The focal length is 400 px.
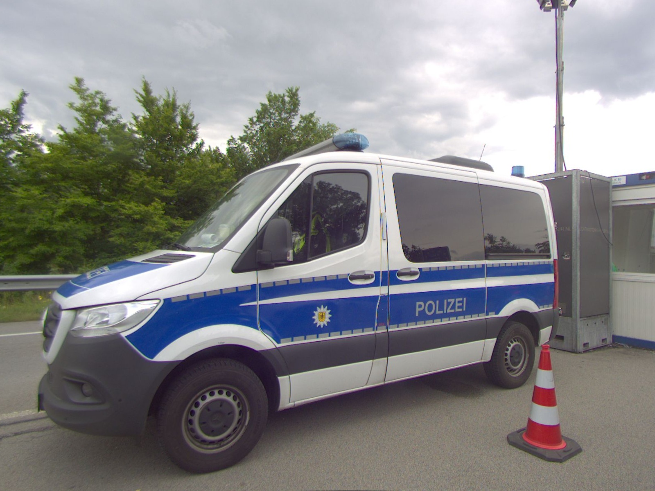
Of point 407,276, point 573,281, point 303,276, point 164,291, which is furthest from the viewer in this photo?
point 573,281

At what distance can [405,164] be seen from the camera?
143 inches

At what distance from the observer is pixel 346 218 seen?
369 cm

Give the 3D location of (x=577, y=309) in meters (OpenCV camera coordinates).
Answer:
(3.90, 0.96, 6.06)

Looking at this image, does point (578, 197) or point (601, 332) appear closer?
point (578, 197)

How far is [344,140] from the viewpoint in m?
3.49

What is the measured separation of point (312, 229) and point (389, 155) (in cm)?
144

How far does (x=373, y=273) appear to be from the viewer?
335 cm

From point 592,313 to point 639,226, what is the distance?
6426 millimetres

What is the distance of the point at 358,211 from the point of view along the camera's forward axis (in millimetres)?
3748

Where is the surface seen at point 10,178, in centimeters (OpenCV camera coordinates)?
(-1101, -224, 1476)

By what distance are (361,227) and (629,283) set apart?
561 centimetres

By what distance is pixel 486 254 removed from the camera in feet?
12.9

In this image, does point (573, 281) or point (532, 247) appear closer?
point (532, 247)

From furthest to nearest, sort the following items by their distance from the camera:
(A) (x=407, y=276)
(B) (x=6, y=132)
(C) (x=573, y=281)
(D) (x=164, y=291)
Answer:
(B) (x=6, y=132) > (C) (x=573, y=281) > (A) (x=407, y=276) > (D) (x=164, y=291)

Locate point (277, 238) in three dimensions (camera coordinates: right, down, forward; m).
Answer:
(-0.59, -0.08, 4.82)

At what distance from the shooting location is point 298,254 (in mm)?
4809

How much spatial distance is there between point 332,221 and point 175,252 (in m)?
1.77

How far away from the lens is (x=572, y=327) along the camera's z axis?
5860 mm

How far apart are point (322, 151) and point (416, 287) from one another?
1419mm

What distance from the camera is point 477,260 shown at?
13.2ft

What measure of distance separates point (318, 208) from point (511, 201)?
226cm

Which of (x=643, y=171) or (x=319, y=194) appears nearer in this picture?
(x=319, y=194)
